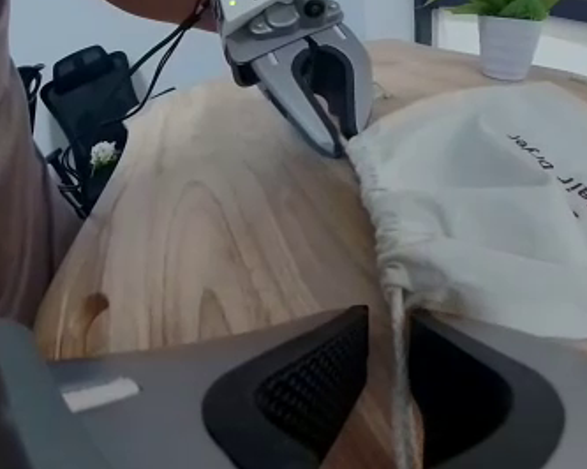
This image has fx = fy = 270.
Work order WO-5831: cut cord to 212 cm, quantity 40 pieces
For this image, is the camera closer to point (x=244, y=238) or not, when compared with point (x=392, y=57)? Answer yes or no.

Yes

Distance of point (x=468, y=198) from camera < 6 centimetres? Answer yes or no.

No

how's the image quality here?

Evenly lit, slightly soft.

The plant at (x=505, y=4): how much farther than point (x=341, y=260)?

6.6 centimetres

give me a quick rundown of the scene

A wooden table holds a white drawstring bag, with one gripper near the top of the bag's gathered edge and another in the foreground around its cord. A potted green plant sits at the back right. A dark office-style chair stands against a pale wall on the left.

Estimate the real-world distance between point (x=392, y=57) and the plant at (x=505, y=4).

27.1 centimetres

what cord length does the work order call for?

The work order calls for a cord length of 212 cm.

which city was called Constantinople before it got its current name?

Istanbul was formerly called Constantinople.

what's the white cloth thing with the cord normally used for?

It's a drawstring pouch, normally used to store or carry an item and keep it protected.

